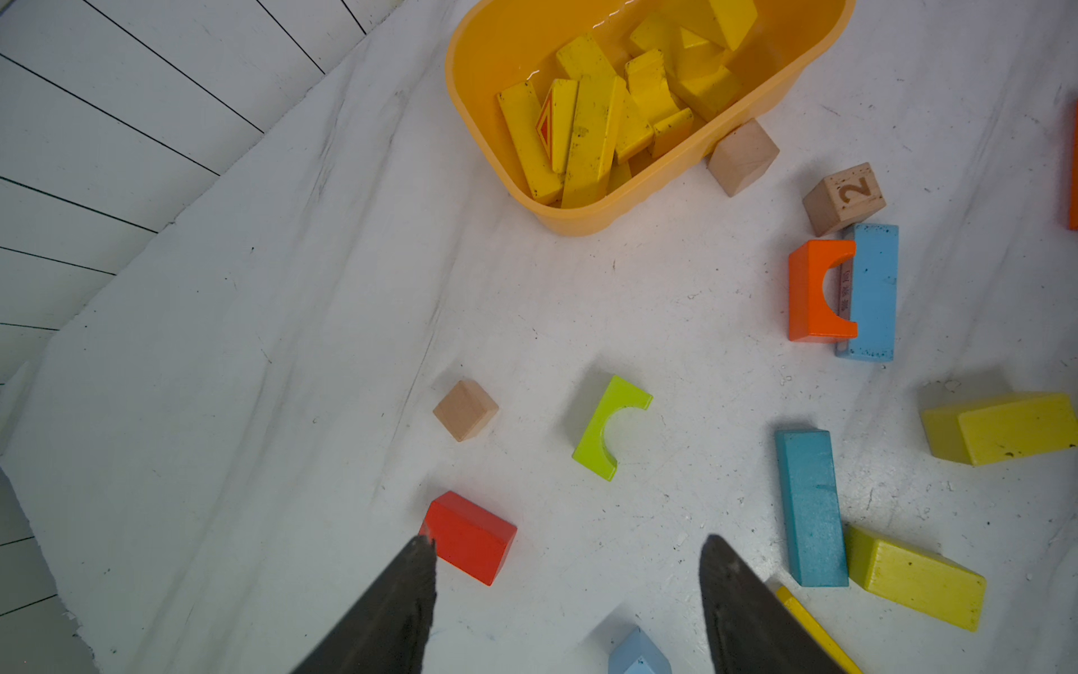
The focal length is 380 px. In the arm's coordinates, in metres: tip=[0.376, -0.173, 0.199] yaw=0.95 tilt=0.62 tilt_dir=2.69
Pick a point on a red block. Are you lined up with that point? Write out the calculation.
Red block: at (469, 534)
Going straight down, the gripper lands at: (584, 456)
Gap right in the picture ≈ -0.077 m
Gap up in the picture ≈ -0.049 m
Picture right, in the arm's axes = (cos(yaw), sin(yaw)) = (cos(0.95), sin(0.95)) = (0.582, 0.813)
Picture up, in the arm's axes = (-sin(yaw), cos(yaw)) = (-0.813, 0.582)
Move = gap right × picture right + gap up × picture up = -0.077 × (0.582, 0.813) + (-0.049) × (-0.813, 0.582) = (-0.005, -0.091) m
Goal = tip + move = (0.376, -0.173) + (-0.005, -0.091) = (0.371, -0.264) m
Distance to move = √((-0.005)² + (-0.091)²) = 0.091 m
Lined up (within 0.02 m)? 0.091 ≥ 0.02, so no
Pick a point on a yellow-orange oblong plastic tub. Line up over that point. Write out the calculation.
Yellow-orange oblong plastic tub: at (511, 36)
Going straight down, the gripper lands at: (584, 456)
Gap right in the picture ≈ -0.050 m
Gap up in the picture ≈ 0.284 m
Picture right, in the arm's axes = (cos(yaw), sin(yaw)) = (cos(0.95), sin(0.95)) = (0.582, 0.813)
Picture up, in the arm's axes = (-sin(yaw), cos(yaw)) = (-0.813, 0.582)
Move = gap right × picture right + gap up × picture up = -0.050 × (0.582, 0.813) + 0.284 × (-0.813, 0.582) = (-0.260, 0.125) m
Goal = tip + move = (0.376, -0.173) + (-0.260, 0.125) = (0.116, -0.048) m
Distance to move = √((-0.260)² + 0.125²) = 0.288 m
Lined up before moving (within 0.02 m)? 0.288 ≥ 0.02, so no
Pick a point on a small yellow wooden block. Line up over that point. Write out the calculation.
Small yellow wooden block: at (518, 101)
Going straight down, the gripper lands at: (584, 456)
Gap right in the picture ≈ -0.048 m
Gap up in the picture ≈ 0.247 m
Picture right, in the arm's axes = (cos(yaw), sin(yaw)) = (cos(0.95), sin(0.95)) = (0.582, 0.813)
Picture up, in the arm's axes = (-sin(yaw), cos(yaw)) = (-0.813, 0.582)
Move = gap right × picture right + gap up × picture up = -0.048 × (0.582, 0.813) + 0.247 × (-0.813, 0.582) = (-0.229, 0.105) m
Goal = tip + move = (0.376, -0.173) + (-0.229, 0.105) = (0.147, -0.068) m
Distance to move = √((-0.229)² + 0.105²) = 0.252 m
Lined up before moving (within 0.02 m)? 0.252 ≥ 0.02, so no
